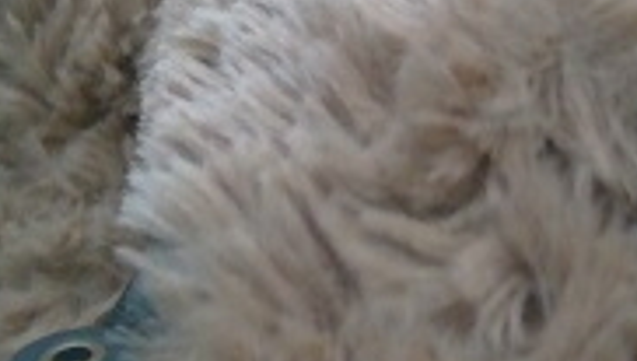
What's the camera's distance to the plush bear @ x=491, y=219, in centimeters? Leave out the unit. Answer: 7.7
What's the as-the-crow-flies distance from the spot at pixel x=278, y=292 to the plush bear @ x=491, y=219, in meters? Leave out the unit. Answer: 0.023
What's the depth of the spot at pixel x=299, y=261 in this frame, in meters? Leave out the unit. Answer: 0.079
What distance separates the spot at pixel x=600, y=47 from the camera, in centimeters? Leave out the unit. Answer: 7.7
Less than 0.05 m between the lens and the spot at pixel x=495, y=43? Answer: No.
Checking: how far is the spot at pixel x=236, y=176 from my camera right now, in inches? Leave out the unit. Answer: 3.2
